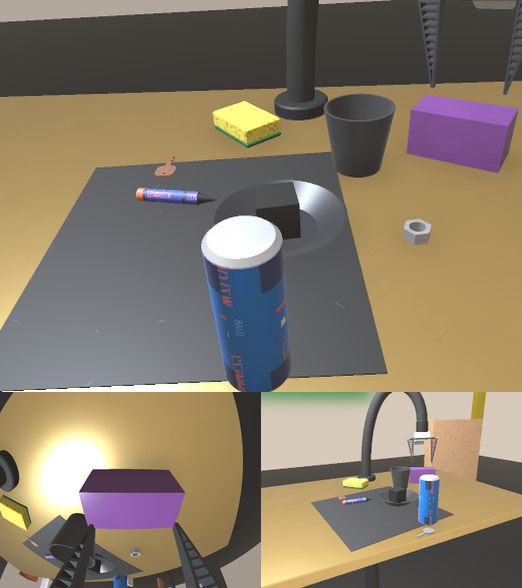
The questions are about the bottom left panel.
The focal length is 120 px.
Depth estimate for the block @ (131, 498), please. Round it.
13 centimeters
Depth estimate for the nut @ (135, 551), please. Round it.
28 centimeters
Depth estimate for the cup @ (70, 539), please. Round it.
16 centimeters
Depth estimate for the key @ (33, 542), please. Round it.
29 centimeters
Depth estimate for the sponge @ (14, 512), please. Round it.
19 centimeters
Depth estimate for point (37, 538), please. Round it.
28 centimeters
